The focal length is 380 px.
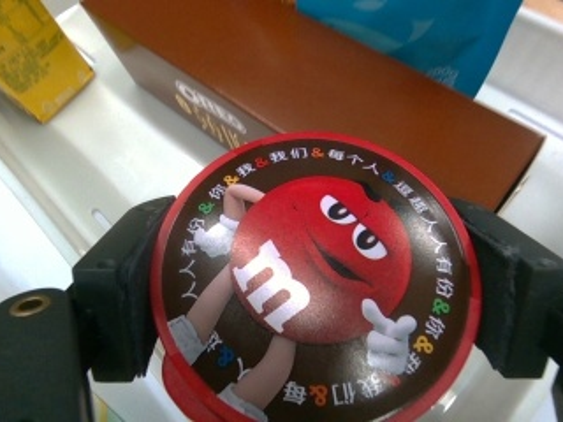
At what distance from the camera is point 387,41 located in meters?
0.143

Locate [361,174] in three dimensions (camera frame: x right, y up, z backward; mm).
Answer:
(18, 8, -84)

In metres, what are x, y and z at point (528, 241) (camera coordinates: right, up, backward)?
(0.049, -0.006, -0.074)

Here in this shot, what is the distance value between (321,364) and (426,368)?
0.062 feet

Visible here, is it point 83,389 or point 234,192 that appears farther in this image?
point 234,192

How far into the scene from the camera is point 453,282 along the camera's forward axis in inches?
2.93

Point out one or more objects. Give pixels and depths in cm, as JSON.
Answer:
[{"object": "round candy tub", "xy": [315, 283], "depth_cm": 7.4}]

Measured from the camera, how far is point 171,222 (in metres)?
0.081

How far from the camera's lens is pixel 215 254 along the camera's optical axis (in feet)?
0.253

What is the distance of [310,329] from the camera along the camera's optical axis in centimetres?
7.0

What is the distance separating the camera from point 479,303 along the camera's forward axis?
74mm

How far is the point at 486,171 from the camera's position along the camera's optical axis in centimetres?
11.3

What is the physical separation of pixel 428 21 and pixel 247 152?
0.090 meters

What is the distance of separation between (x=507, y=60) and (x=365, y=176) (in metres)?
0.145

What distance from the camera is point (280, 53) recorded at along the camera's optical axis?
0.461 feet

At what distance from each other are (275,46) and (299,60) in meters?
0.012

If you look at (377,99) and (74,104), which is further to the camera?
(74,104)

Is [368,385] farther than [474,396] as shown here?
No
